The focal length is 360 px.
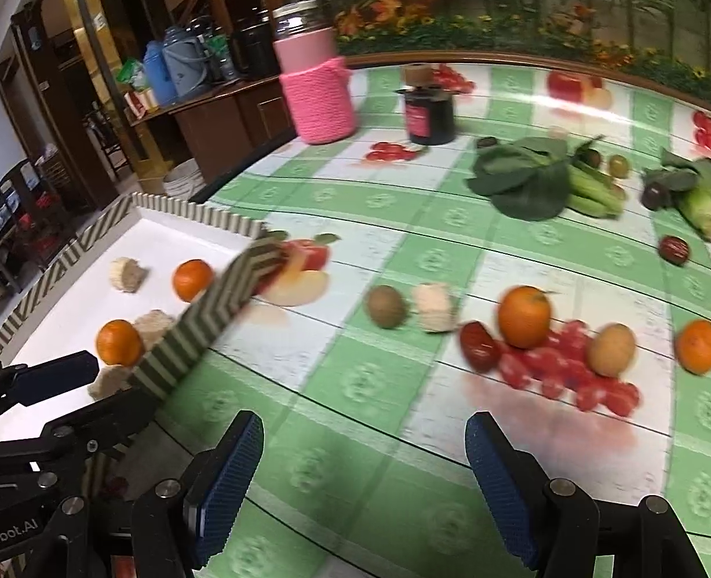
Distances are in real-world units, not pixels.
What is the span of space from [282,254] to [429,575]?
23.0cm

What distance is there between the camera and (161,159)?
1772 mm

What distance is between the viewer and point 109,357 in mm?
189

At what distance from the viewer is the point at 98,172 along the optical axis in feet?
9.346

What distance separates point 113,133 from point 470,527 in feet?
16.133

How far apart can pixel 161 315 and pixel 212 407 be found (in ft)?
0.266

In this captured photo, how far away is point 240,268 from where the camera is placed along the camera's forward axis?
22.0 cm

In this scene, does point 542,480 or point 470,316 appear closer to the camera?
point 542,480

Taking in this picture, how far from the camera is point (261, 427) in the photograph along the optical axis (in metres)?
0.111

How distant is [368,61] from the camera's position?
1042 mm

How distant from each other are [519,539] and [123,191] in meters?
4.121

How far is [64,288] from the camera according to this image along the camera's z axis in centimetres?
27.9

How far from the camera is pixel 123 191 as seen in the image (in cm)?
308.9

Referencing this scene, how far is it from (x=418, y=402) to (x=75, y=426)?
0.496 feet

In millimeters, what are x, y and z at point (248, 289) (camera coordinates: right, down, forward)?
(-72, 0, 233)

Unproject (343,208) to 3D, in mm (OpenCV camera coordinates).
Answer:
(-10, -68, 298)

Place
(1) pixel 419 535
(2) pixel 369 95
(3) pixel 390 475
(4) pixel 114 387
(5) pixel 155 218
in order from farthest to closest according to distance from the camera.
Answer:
(2) pixel 369 95
(5) pixel 155 218
(4) pixel 114 387
(3) pixel 390 475
(1) pixel 419 535

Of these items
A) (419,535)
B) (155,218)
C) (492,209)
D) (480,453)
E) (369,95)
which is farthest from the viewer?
(369,95)

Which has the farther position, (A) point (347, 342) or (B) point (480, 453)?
(A) point (347, 342)

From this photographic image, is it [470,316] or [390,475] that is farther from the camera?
[470,316]

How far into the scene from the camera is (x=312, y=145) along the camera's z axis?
42.9cm

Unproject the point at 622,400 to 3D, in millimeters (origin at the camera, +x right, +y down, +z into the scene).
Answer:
(133, 52, 135)

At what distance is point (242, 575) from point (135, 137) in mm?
2314
